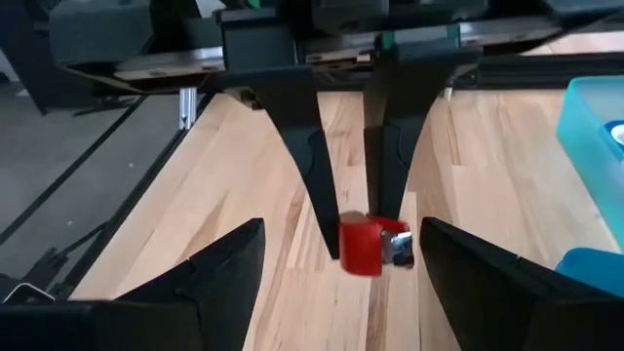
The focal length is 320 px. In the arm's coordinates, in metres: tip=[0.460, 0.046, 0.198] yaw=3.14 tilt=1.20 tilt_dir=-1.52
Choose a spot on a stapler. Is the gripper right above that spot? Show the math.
Stapler: pixel (366, 243)
Spot straight below the gripper: (348, 230)
Error right in the picture: about 0.005 m
Error up in the picture: about -0.007 m
Picture right, in the arm's axes = (cos(yaw), sin(yaw)) = (cos(3.14), sin(3.14)) = (-1.000, 0.002)
Picture up, in the arm's axes = (-sin(yaw), cos(yaw)) = (-0.002, -1.000)
Move = error right * picture right + error up * picture up = 0.005 * (-1.000, 0.002) + (-0.007) * (-0.002, -1.000) = (-0.005, 0.007) m
Target = tip + move = (0.460, 0.046) + (-0.005, 0.007) = (0.455, 0.053) m
Length of the move = sqrt((-0.005)^2 + 0.007^2) = 0.009 m
Lined up (within 0.02 m)? 0.009 < 0.02, so yes
